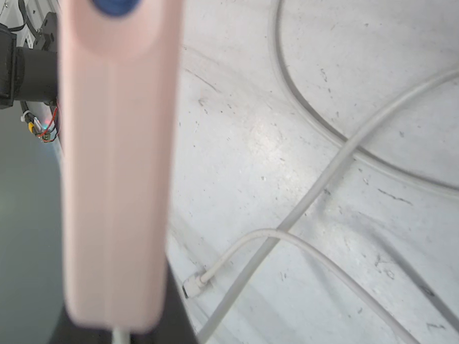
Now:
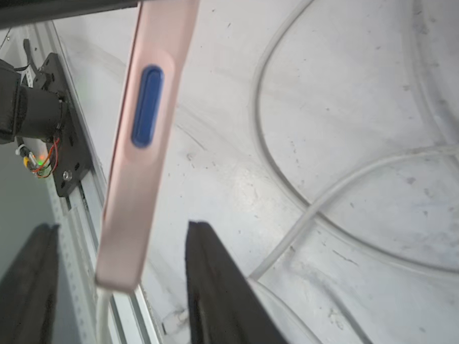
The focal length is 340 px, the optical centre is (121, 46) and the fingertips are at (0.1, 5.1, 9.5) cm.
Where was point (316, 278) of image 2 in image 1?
[359, 222]
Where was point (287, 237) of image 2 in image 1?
[321, 179]
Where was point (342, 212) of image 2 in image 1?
[389, 143]
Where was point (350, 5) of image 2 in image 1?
out of view
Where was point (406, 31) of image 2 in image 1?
out of view
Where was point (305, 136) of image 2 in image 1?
[339, 60]
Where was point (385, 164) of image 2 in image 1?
[446, 79]
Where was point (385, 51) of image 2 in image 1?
out of view
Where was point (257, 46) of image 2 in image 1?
out of view
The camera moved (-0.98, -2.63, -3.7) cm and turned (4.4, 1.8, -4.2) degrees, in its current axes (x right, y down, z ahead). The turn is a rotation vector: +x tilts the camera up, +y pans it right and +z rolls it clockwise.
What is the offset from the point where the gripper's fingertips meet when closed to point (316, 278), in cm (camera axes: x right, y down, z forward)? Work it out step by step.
Match in image 1: (359, 222)
Lens distortion: small
Without the rotation = (359, 222) rotated by (-4.4, -1.8, 4.2) degrees = (339, 270)
Shift in x = 339 - 316 = 23 px
Pixels from centre = 339 - 121 = 218 px
Depth = (focal length * move right - pixels from centre * move ahead) / shift = (340 * (-0.98) - 218 * (-3.7)) / 23 = (-333.2 - (-806.6)) / 23 = 473.4 / 23 = 20.6 cm
Right of the camera: about 11.9 cm
Down from the camera: about 13.1 cm
From the fingertips = (right, down, depth) - fingertips = (11.9, 13.1, 20.6) - (0.1, 5.1, 9.5) = (11.8, 8.0, 11.1) cm
Between the fingers? no
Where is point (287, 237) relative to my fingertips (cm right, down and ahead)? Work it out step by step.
Match in image 1: (321, 179)
Lens distortion: small, but non-square pixels can throw off triangulation
Depth: about 22.0 cm
Right of the camera: about 10.8 cm
Down from the camera: about 11.5 cm
From the fingertips = (right, down, depth) - fingertips = (10.8, 11.5, 22.0) - (0.1, 5.1, 9.5) = (10.7, 6.4, 12.5) cm
Between the fingers? no
